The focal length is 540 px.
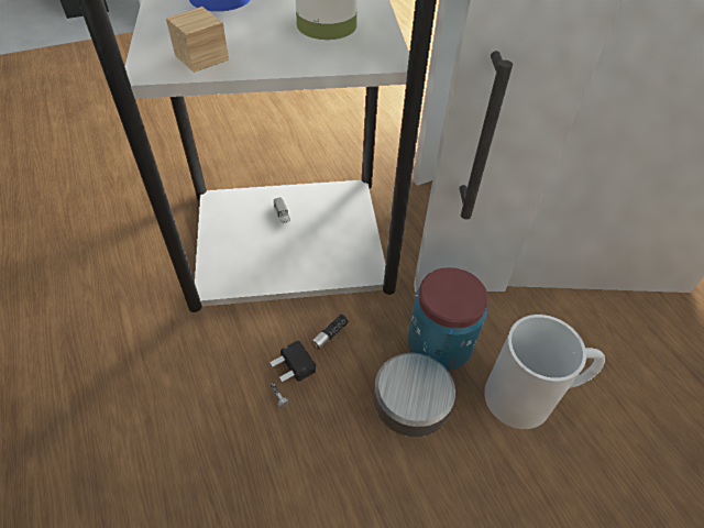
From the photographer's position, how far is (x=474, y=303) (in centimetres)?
55.8

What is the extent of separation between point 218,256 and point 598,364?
0.465 m

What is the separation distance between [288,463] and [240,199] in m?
0.383

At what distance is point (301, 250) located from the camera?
71.6 cm

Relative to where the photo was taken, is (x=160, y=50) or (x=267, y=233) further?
(x=267, y=233)

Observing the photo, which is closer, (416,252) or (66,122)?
(416,252)

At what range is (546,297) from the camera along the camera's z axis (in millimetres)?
691

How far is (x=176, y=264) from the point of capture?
0.593m

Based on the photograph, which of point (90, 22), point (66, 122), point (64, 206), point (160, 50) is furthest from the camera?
point (66, 122)

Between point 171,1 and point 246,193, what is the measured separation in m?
0.299

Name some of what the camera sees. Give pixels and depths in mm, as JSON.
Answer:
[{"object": "mug", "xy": [545, 356], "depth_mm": 582}, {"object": "jar", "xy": [448, 316], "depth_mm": 547}, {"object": "can", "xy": [414, 394], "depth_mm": 563}, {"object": "battery", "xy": [329, 331], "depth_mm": 634}]

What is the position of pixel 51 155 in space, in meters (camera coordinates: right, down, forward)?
(-0.468, -0.169, 0.844)

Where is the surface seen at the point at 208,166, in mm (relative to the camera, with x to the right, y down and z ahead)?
(-221, -150, 836)

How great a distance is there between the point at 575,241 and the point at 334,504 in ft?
1.295

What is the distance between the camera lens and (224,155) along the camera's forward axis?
33.63 inches

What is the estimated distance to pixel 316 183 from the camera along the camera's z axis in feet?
2.685

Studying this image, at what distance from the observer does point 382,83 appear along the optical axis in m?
0.462

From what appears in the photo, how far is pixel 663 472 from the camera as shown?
1.813 ft
